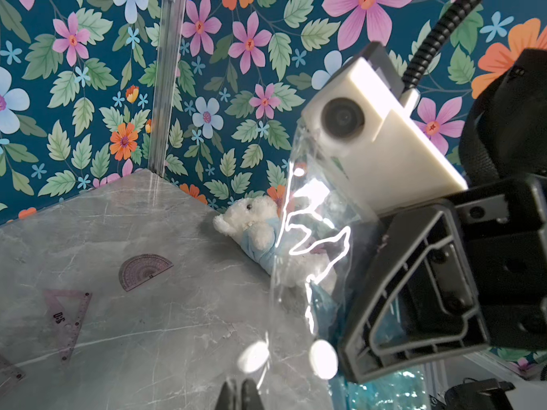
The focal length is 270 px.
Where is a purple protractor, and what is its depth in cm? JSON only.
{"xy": [142, 267], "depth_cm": 49.1}
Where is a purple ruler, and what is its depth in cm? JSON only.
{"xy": [65, 320], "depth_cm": 38.2}
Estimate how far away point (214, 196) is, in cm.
75.6
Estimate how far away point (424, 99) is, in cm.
47.0
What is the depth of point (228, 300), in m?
0.498
